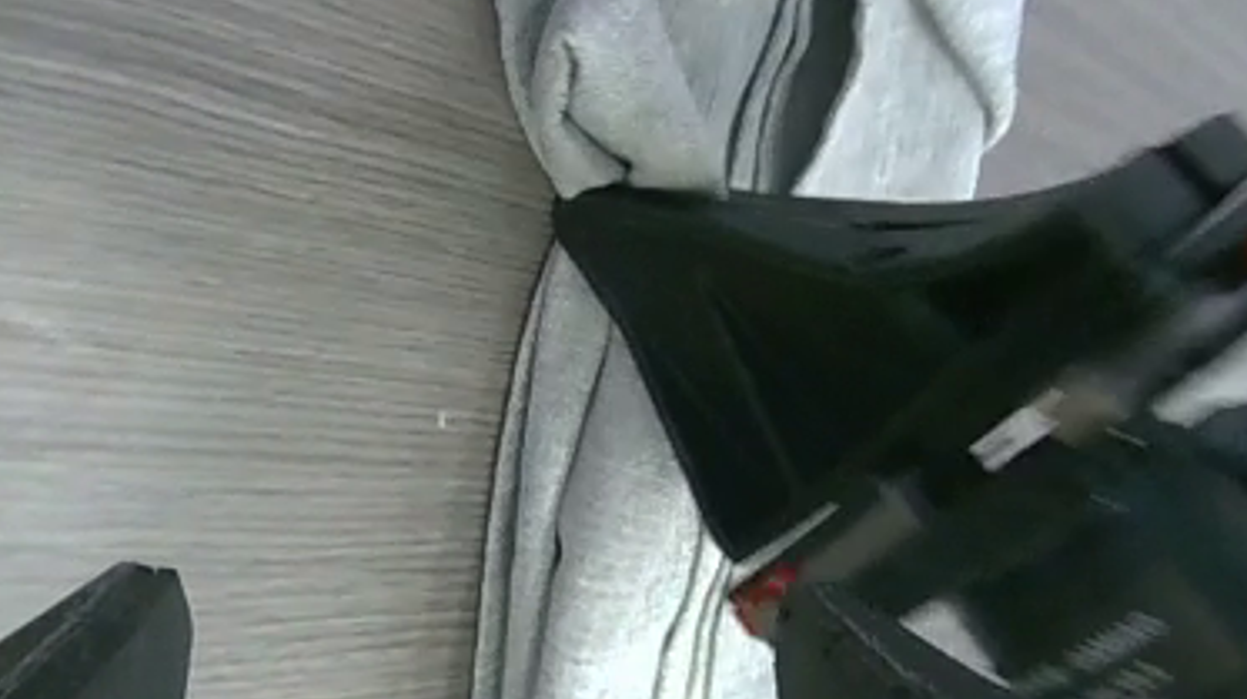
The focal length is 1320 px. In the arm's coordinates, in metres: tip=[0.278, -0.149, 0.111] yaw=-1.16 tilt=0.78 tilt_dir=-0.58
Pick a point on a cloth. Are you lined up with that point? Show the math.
Cloth: at (804, 28)
Spot straight below the gripper: (98, 326)
Gap right in the picture ≈ 0.159 m
Gap up in the picture ≈ 0.031 m
Picture right, in the arm's axes = (cos(yaw), sin(yaw)) = (cos(-1.16), sin(-1.16)) = (0.399, -0.917)
Picture up, in the arm's axes = (-sin(yaw), cos(yaw)) = (0.917, 0.399)
Move = gap right × picture right + gap up × picture up = 0.159 × (0.399, -0.917) + 0.031 × (0.917, 0.399) = (0.092, -0.133) m
Goal = tip + move = (0.278, -0.149) + (0.092, -0.133) = (0.370, -0.282) m
Distance to move = √(0.092² + (-0.133)²) = 0.162 m
Lined up (within 0.02 m)? 0.162 ≥ 0.02, so no
